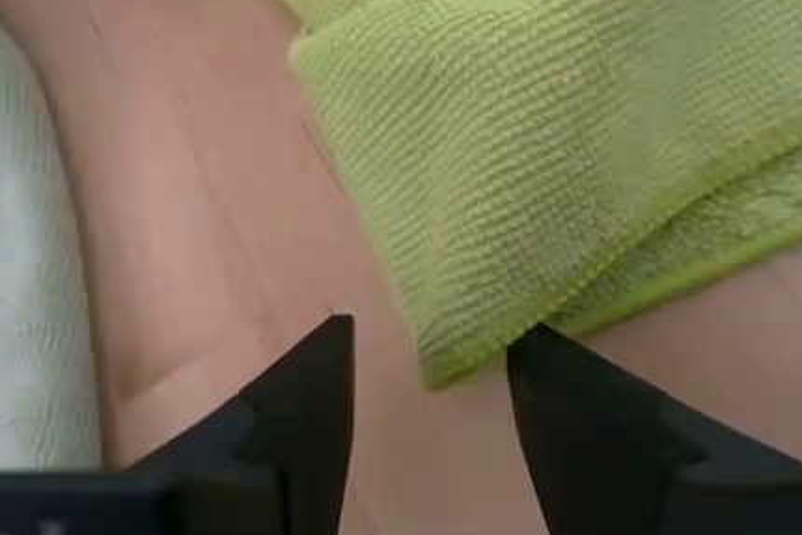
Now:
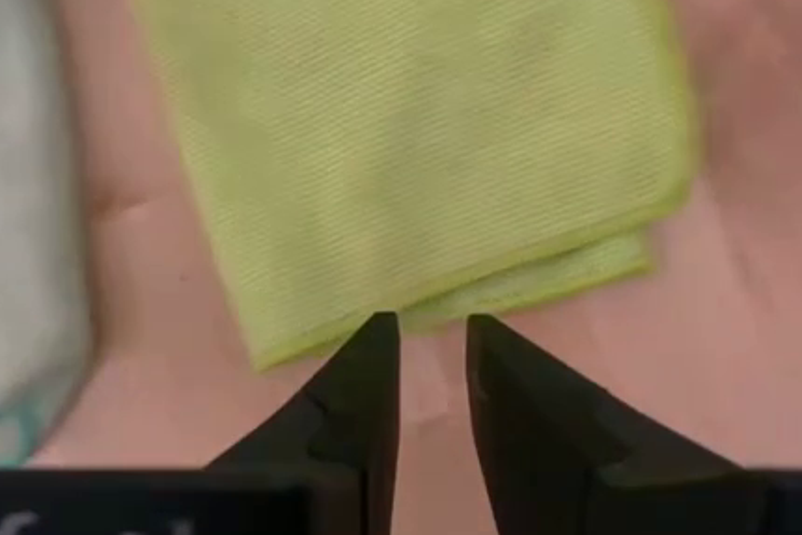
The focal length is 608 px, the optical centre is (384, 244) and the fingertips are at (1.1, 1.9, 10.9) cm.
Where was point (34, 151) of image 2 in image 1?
[31, 315]
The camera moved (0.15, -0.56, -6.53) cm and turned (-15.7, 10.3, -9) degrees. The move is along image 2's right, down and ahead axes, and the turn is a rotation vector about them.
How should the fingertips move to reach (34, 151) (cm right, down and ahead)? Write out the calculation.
Same point in image 1: (31, 315)
Lens distortion: small
Without the rotation = (31, 315) rotated by (15.7, -10.3, 9) degrees = (-138, 70)
Disparity in x = -138 − 34 = -172 px
Pixels from centre = -138 − 384 = -522 px
Depth = (focal length × move right − pixels from centre × move ahead) / disparity = (608 × 0.15 − (-522) × (-6.53)) / (-172) = (91.2 − 3408.66) / (-172) = -3317.46 / (-172) = 19.3 cm
Right of the camera = (x − centre x) × depth / focal length = (34 − 384) × 19.3 / 608 = -11.1 cm
Down from the camera = (y − centre y) × depth / focal length = (151 − 244) × 19.3 / 608 = -3.0 cm
Offset = (right, down, depth) − fingertips = (-11.1, -3.0, 19.3) − (1.1, 1.9, 10.9) = (-12.2, -4.9, 8.4) cm
Between the fingers? no
